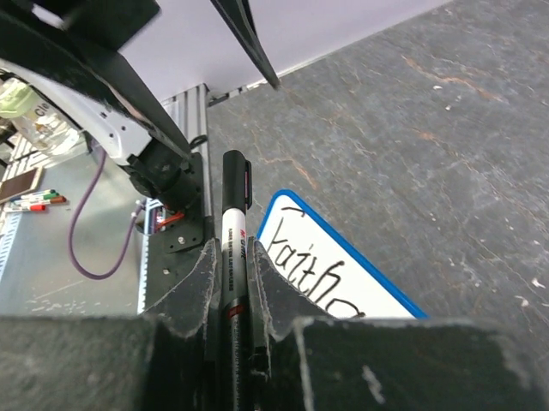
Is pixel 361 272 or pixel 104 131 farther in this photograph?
pixel 104 131

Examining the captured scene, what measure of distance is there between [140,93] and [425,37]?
592 mm

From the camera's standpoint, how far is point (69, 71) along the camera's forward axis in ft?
0.547

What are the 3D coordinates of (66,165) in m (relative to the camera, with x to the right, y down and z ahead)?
(-0.487, -0.093, 0.826)

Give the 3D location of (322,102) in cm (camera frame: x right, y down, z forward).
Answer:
(8.1, -17.7, 64.5)

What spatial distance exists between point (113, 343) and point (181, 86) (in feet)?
2.779

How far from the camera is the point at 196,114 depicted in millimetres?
753

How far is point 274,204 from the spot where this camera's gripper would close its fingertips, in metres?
0.222

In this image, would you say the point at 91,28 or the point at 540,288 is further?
the point at 540,288

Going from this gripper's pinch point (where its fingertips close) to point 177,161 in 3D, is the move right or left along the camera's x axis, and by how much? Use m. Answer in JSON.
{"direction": "left", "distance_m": 0.127}

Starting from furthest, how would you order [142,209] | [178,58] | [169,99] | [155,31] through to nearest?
[169,99] > [178,58] > [155,31] > [142,209]

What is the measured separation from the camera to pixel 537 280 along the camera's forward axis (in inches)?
15.57

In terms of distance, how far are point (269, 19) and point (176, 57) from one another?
0.204 m

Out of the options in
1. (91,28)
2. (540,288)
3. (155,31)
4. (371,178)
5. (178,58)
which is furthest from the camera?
(178,58)

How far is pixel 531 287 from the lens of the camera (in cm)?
39.4

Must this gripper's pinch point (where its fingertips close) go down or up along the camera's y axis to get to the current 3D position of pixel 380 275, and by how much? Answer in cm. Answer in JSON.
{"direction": "down", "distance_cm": 3.4}

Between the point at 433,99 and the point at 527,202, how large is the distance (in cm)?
20.5

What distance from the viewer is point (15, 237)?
74.4cm

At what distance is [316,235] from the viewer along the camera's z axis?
0.329 metres

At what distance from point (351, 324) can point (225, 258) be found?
8.7cm

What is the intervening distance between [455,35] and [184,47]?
488mm

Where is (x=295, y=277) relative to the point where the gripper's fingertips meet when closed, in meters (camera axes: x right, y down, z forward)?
(0.034, 0.051, 0.202)

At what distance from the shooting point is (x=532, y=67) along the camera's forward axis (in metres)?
0.539

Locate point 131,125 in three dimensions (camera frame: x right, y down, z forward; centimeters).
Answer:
(-18.9, -10.6, 47.5)

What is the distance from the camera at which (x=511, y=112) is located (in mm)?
511

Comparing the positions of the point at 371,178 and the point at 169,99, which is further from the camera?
the point at 169,99

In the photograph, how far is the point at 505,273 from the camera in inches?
16.06
